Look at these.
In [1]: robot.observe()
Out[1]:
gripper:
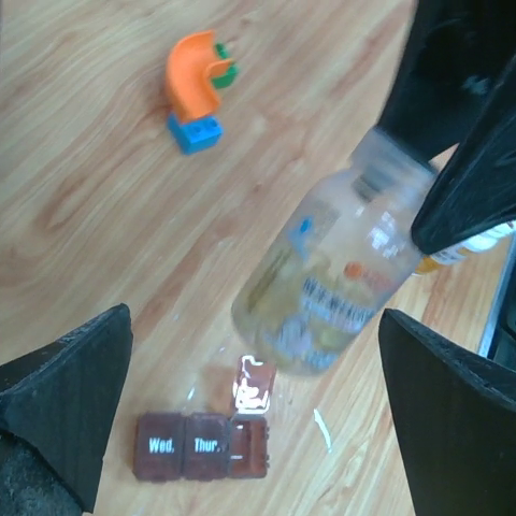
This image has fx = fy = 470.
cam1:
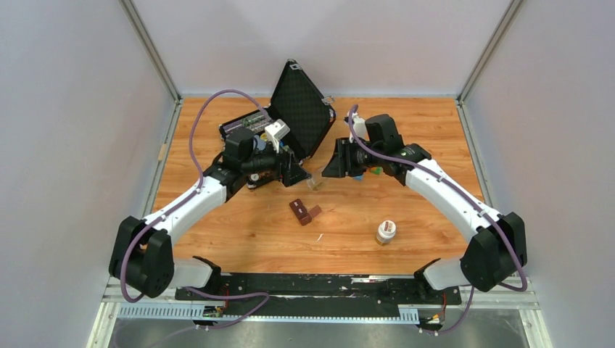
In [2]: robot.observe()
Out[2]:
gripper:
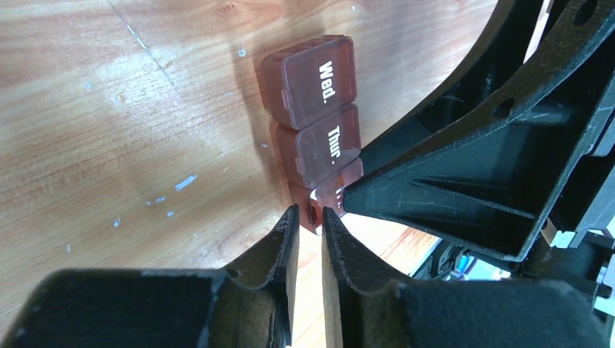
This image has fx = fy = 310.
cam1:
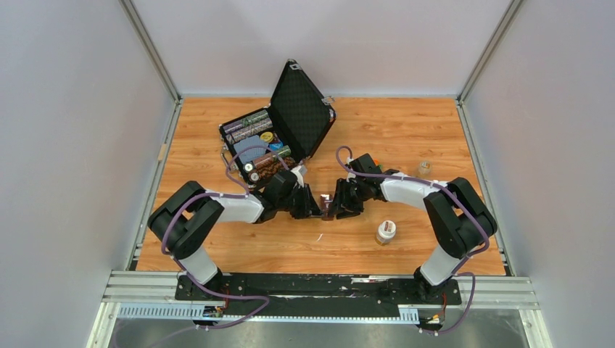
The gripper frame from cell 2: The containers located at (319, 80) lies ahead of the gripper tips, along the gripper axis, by 2.6 cm.
